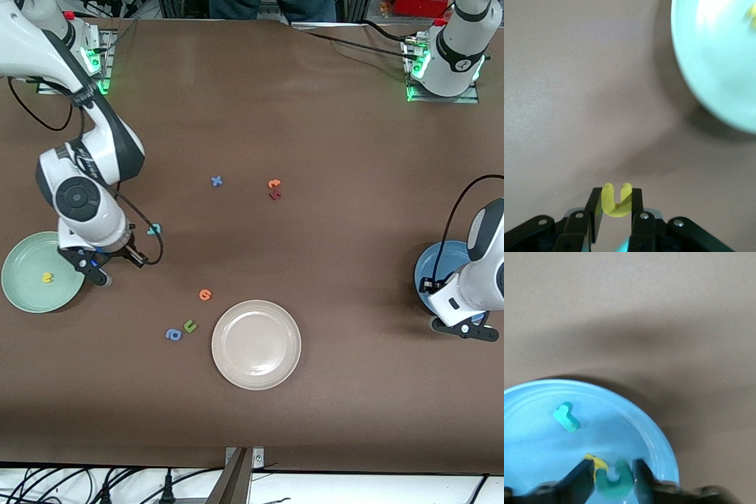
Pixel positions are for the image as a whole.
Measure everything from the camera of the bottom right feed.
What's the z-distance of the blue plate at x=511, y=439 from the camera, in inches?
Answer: ~8.4 in.
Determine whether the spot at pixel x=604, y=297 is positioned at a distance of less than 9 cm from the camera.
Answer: No.
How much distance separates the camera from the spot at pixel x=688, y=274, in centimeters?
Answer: ~17.8 cm.
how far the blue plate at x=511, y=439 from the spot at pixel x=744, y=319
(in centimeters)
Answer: ~22.7 cm.
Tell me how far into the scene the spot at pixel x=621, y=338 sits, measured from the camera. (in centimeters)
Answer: ~19.2 cm.
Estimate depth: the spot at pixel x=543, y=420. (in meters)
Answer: ~0.208 m.
